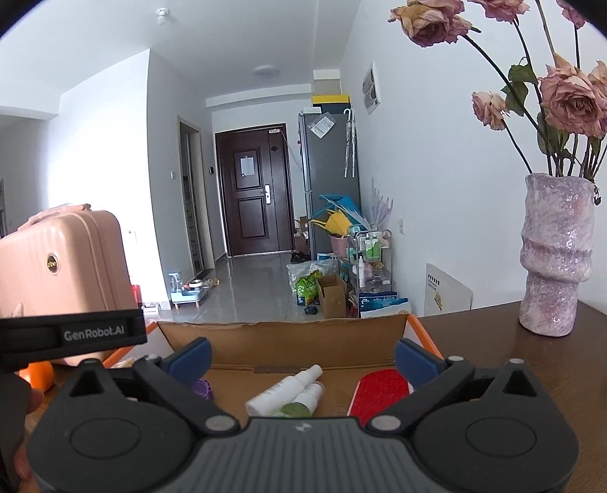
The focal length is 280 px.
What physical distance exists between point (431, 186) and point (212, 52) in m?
2.839

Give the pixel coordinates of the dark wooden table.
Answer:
(531, 364)

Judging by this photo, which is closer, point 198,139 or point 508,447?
point 508,447

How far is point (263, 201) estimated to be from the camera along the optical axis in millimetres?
4473

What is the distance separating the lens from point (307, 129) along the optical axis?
2.591 m

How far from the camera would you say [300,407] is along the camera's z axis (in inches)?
9.32

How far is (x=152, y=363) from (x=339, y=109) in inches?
121.88

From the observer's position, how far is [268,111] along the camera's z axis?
157.51 inches

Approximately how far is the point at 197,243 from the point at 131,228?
4.226 feet

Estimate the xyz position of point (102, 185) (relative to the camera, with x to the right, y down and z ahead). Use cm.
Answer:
(-202.9, -89.1, 219.7)

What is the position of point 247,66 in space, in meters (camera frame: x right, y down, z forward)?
(-0.723, -2.631, 2.819)

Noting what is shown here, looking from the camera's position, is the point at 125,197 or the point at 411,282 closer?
the point at 411,282

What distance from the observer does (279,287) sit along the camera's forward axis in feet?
10.120

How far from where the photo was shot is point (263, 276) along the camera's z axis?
11.394ft

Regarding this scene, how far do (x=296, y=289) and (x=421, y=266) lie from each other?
1362mm

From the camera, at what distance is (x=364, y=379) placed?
26.9cm

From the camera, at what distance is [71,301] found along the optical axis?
28.8 cm

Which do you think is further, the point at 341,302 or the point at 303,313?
the point at 303,313
